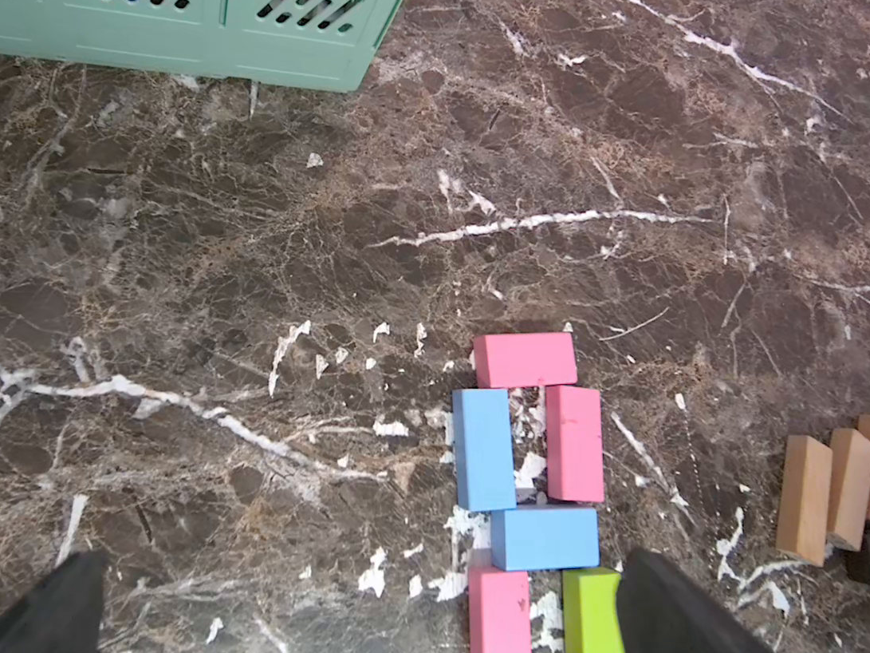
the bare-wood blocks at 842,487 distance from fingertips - 43.7 centimeters
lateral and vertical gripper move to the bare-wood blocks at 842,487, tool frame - 33.0 centimeters right, 20.0 centimeters down
